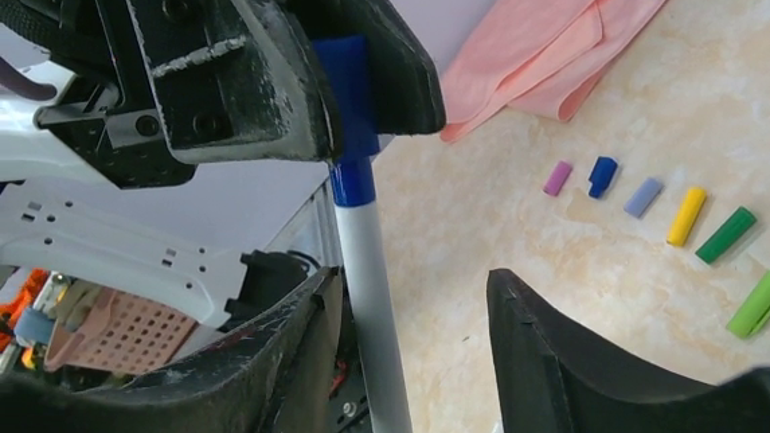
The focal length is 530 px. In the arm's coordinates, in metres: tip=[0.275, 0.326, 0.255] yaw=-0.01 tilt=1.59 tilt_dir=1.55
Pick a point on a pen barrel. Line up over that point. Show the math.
Pen barrel: at (370, 322)
Where the gripper would land: (416, 276)
Error right in the picture ~ 0.007 m (measured parallel to the ground, though from here the point appears left of the landing spot)
Error up in the picture ~ -0.026 m
Picture right, in the arm's axes = (cos(yaw), sin(yaw)) = (cos(-0.01), sin(-0.01)) = (1.000, -0.010)
Picture up, in the arm's axes = (-sin(yaw), cos(yaw)) = (0.010, 1.000)
Move = error right * picture right + error up * picture up = 0.007 * (1.000, -0.010) + (-0.026) * (0.010, 1.000) = (0.007, -0.026) m
Goal = tip + move = (0.275, 0.326) + (0.007, -0.026) = (0.282, 0.300) m
Length of the move = sqrt(0.007**2 + (-0.026)**2) = 0.027 m
Lined up to begin with (within 0.02 m)? 0.027 >= 0.02, so no
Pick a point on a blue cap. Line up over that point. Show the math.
Blue cap: at (347, 93)
Where the gripper would land: (416, 276)
Error right in the picture ~ 0.035 m (measured parallel to the ground, though from here the point appears left of the landing spot)
Error up in the picture ~ -0.002 m
Picture right, in the arm's axes = (cos(yaw), sin(yaw)) = (cos(-0.01), sin(-0.01)) = (1.000, -0.010)
Picture up, in the arm's axes = (-sin(yaw), cos(yaw)) = (0.010, 1.000)
Move = error right * picture right + error up * picture up = 0.035 * (1.000, -0.010) + (-0.002) * (0.010, 1.000) = (0.035, -0.002) m
Goal = tip + move = (0.275, 0.326) + (0.035, -0.002) = (0.310, 0.324) m
Length of the move = sqrt(0.035**2 + (-0.002)**2) = 0.035 m
Lined up to begin with (within 0.02 m)? 0.035 >= 0.02, so no
